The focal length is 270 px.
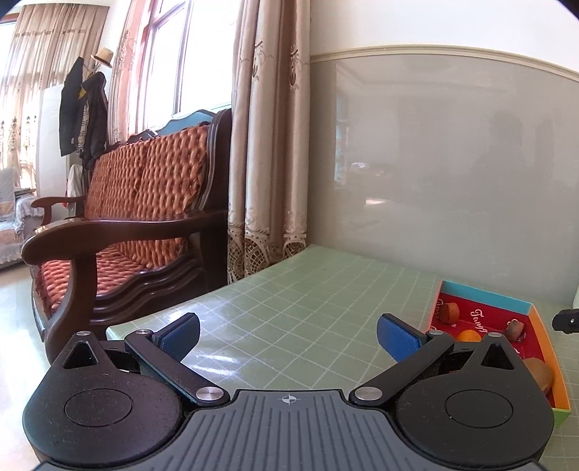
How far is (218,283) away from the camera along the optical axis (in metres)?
0.798

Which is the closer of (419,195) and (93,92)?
(419,195)

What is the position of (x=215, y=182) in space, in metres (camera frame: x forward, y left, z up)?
(0.756, 0.217, 0.200)

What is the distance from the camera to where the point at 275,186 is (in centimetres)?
68.4

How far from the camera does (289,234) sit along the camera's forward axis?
2.356 feet

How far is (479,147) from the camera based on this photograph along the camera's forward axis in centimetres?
46.1

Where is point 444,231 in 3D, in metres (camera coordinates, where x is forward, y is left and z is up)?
(0.553, -0.361, 0.045)

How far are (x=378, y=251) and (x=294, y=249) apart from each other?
221mm

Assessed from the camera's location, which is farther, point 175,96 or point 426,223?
point 175,96

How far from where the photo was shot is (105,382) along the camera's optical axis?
0.180 feet

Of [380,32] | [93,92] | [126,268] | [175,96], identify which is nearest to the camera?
[380,32]

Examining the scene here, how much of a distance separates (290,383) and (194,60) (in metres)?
1.472

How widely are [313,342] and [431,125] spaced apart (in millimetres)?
542

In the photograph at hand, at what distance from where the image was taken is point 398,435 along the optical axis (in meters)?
0.045

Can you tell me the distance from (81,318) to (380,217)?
75.4cm

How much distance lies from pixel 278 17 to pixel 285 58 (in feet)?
0.440

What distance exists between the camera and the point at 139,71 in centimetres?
136.1

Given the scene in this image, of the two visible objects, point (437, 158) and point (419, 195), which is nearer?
point (437, 158)

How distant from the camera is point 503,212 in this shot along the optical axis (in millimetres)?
457

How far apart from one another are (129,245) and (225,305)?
88.1 cm

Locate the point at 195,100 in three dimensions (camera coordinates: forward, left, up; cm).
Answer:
(113.1, 46.2, 73.9)

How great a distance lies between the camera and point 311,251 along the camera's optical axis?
65.2 centimetres

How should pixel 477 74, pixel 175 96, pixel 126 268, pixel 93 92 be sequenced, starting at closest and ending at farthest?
pixel 477 74
pixel 126 268
pixel 175 96
pixel 93 92
